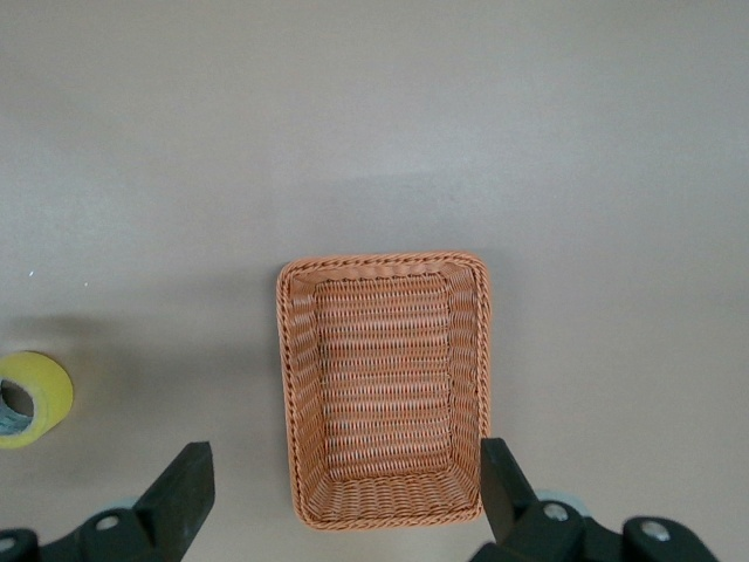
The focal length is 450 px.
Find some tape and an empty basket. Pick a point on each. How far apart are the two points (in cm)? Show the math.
Tape: pixel (35, 396), depth ≈ 52.2 cm
Empty basket: pixel (383, 388), depth ≈ 58.4 cm
Difference in the image plane ≈ 40.5 cm
Depth difference = 58.4 − 52.2 = 6.2 cm
Total distance = √(difference in the image plane² + depth difference²) = √(40.5² + 6.2²) = 41.0 cm
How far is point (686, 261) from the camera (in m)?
0.58
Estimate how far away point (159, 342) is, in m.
0.58
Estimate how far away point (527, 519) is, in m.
0.11
